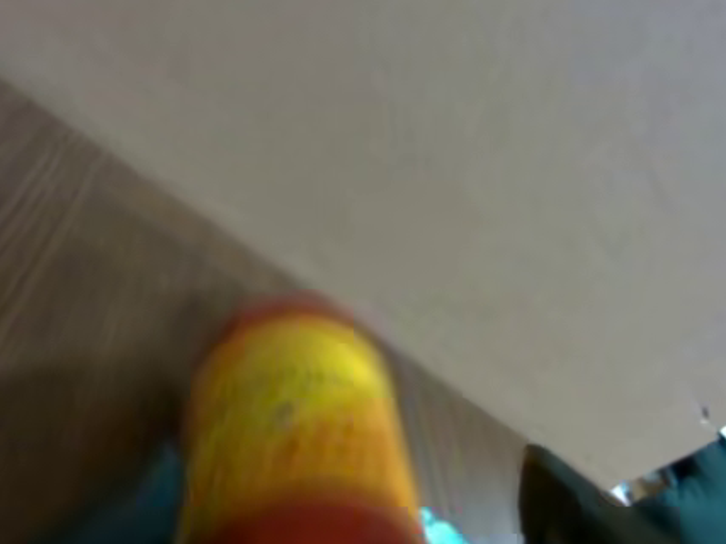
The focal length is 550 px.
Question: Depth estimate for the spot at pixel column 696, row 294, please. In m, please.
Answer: 0.369 m

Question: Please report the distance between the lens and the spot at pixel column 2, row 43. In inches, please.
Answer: 9.1 in

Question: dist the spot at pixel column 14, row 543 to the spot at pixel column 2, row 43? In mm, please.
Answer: 204 mm

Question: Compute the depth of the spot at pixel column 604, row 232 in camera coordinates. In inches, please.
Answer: 13.0 in

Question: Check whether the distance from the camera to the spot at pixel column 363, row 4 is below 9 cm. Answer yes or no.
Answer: no

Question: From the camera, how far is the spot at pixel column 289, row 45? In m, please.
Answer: 0.243 m

